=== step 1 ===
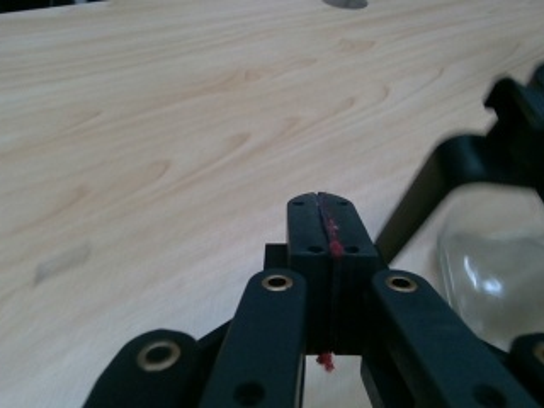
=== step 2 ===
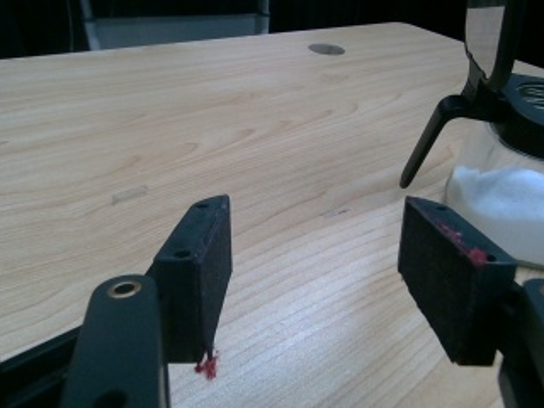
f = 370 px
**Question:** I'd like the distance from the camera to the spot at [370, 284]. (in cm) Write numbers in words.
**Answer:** Eighteen centimetres

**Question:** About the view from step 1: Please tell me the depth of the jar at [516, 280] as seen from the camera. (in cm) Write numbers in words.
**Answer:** Sixteen centimetres

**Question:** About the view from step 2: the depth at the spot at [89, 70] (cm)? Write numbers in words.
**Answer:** Thirty-seven centimetres

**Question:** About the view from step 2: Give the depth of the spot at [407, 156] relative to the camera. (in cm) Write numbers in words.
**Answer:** Twenty-nine centimetres

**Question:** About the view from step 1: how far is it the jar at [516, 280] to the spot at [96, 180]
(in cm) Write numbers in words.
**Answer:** Twenty centimetres

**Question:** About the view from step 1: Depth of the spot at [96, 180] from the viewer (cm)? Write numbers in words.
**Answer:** Nineteen centimetres

